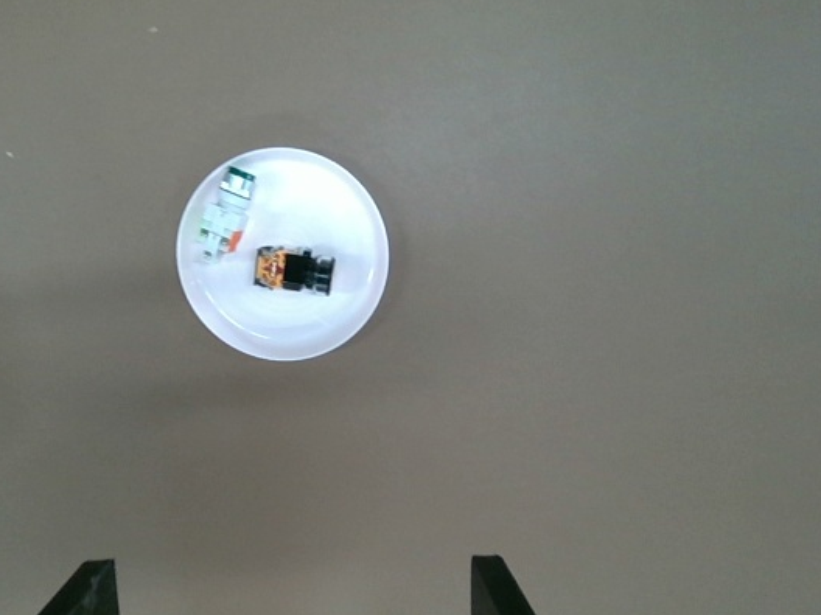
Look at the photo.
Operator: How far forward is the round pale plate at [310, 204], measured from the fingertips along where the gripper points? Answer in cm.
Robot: 37.7 centimeters
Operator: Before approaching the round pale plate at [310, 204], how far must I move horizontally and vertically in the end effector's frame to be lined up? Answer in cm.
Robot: left 0.6 centimeters, then up 14.4 centimeters
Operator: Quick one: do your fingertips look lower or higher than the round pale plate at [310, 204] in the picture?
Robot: lower
